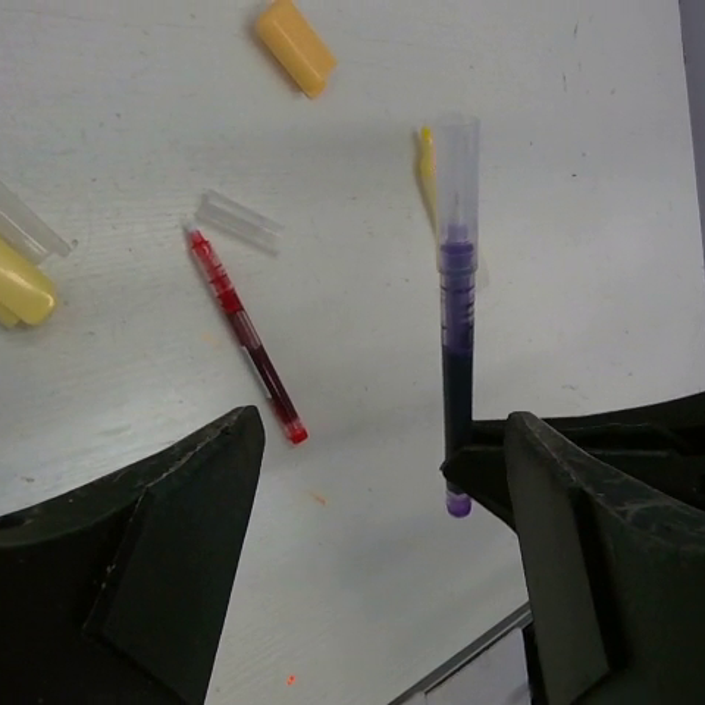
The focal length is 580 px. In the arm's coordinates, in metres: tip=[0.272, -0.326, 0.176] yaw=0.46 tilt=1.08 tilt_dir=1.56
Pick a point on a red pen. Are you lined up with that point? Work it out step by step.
Red pen: pixel (201, 250)
Going straight down, the gripper lands at: (181, 398)
Gap right in the image: about 0.005 m
Gap up in the image: about 0.069 m
Image right, in the arm's axes = (cos(yaw), sin(yaw)) = (cos(0.46), sin(0.46)) = (0.896, 0.444)
Image up, in the arm's axes = (-sin(yaw), cos(yaw)) = (-0.444, 0.896)
Move = gap right * image right + gap up * image up = 0.005 * (0.896, 0.444) + 0.069 * (-0.444, 0.896) = (-0.026, 0.064) m
Target = tip + move = (0.272, -0.326) + (-0.026, 0.064) = (0.246, -0.262) m
Length of the move = sqrt((-0.026)^2 + 0.064^2) = 0.069 m
Lined up (within 0.02 m)? 0.069 >= 0.02, so no
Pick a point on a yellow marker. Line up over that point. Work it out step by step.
Yellow marker: pixel (284, 28)
Going straight down, the gripper lands at: (181, 398)
Gap right in the image: about 0.037 m
Gap up in the image: about 0.177 m
Image right, in the arm's axes = (cos(yaw), sin(yaw)) = (cos(0.46), sin(0.46)) = (0.896, 0.444)
Image up, in the arm's axes = (-sin(yaw), cos(yaw)) = (-0.444, 0.896)
Move = gap right * image right + gap up * image up = 0.037 * (0.896, 0.444) + 0.177 * (-0.444, 0.896) = (-0.045, 0.175) m
Target = tip + move = (0.272, -0.326) + (-0.045, 0.175) = (0.227, -0.151) m
Length of the move = sqrt((-0.045)^2 + 0.175^2) = 0.181 m
Lined up before the move (within 0.02 m)? 0.181 >= 0.02, so no
